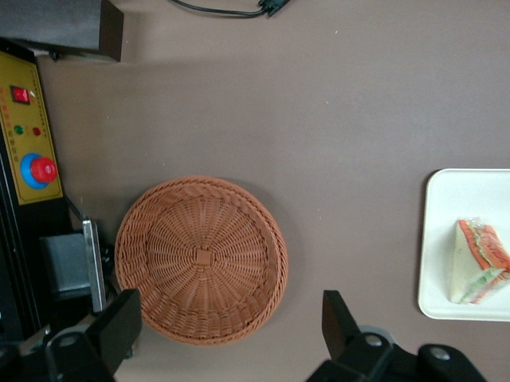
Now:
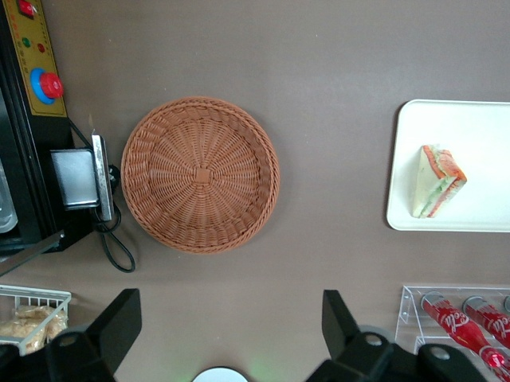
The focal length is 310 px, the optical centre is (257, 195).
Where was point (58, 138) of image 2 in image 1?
[51, 221]
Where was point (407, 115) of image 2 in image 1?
[438, 186]
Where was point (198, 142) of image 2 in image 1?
[199, 220]
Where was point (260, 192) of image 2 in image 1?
[268, 275]
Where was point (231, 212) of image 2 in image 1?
[236, 296]
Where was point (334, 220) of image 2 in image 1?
[355, 305]
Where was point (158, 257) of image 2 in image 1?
[158, 342]
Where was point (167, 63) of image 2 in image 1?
[166, 137]
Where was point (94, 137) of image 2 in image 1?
[85, 222]
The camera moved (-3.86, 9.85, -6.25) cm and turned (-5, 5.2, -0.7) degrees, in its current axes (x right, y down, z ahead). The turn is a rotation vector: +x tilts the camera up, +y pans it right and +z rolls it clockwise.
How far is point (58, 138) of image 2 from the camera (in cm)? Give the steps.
In image 1: (51, 221)
Lens distortion: small
Corrected for the turn = (51, 221) rotated by (5, -5.2, 0.7) degrees = (8, 192)
Parallax in y = 192 − 138 = 54 px
Pixels from centre = 192 − 195 = -3 px
Depth = (focal length × move down − pixels from centre × move ahead) / parallax = (310 × 9.85 − (-3) × (-6.25)) / 54 = (3053.5 − 18.75) / 54 = 3034.75 / 54 = 56.2 cm
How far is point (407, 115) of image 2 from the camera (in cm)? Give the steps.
In image 1: (438, 186)
Lens distortion: small
Corrected for the turn = (438, 186) rotated by (5, -5.2, 0.7) degrees = (403, 162)
Parallax in y = 162 − 115 = 47 px
Pixels from centre = 162 − 195 = -33 px
Depth = (focal length × move down − pixels from centre × move ahead) / parallax = (310 × 9.85 − (-33) × (-6.25)) / 47 = (3053.5 − 206.25) / 47 = 2847.25 / 47 = 60.6 cm
